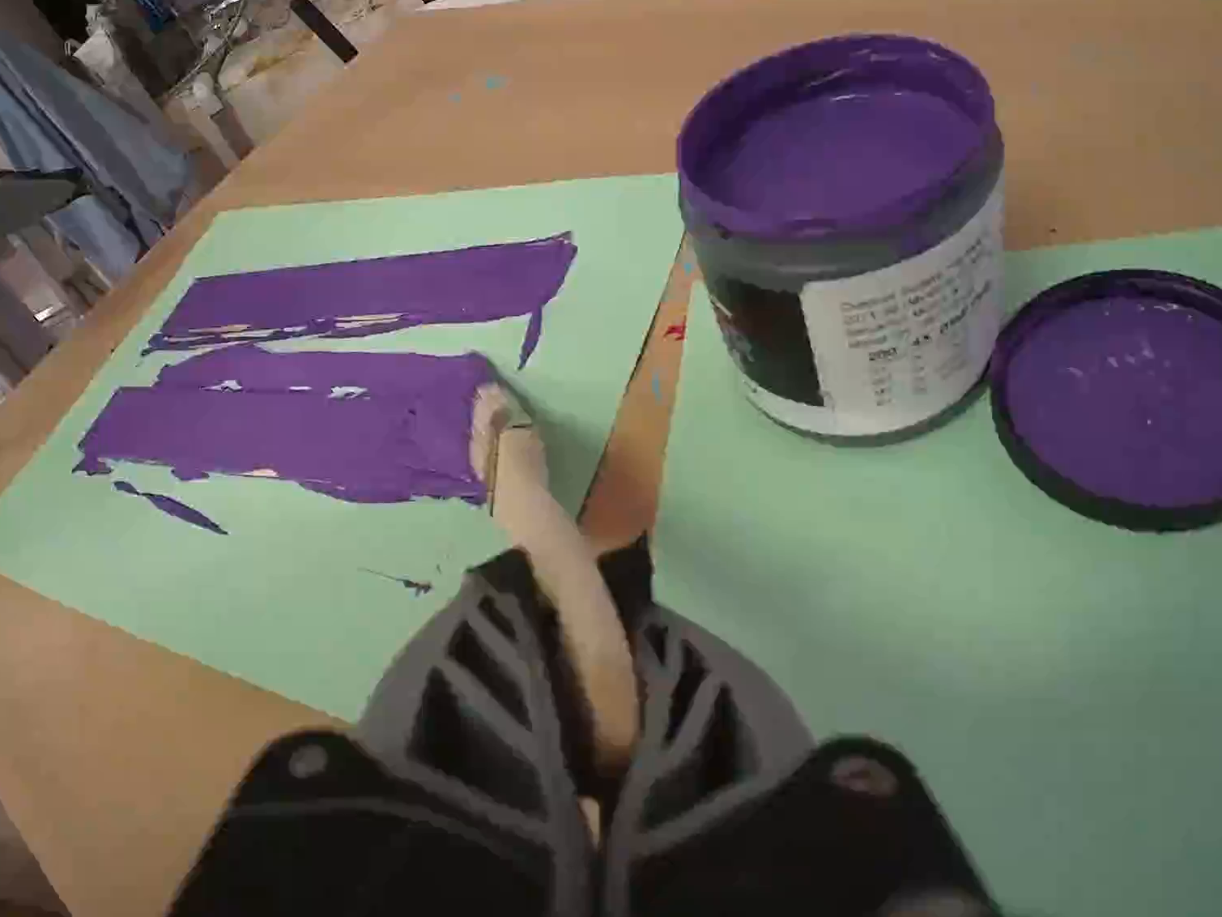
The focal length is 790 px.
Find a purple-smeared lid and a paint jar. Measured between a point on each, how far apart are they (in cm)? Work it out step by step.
Purple-smeared lid: at (1147, 397), depth: about 17.5 cm
Paint jar: at (838, 174), depth: about 17.8 cm
Gap across the image: about 9.2 cm
Depth gap = 17.8 - 17.5 = 0.3 cm
Total distance = sqrt(gap across the image^2 + depth gap^2) = sqrt(9.2^2 + 0.3^2) = 9.2 cm
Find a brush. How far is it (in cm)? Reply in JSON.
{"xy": [564, 582], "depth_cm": 11.5}
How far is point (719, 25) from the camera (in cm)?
36.3
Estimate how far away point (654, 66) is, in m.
0.362
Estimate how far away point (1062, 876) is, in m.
0.128
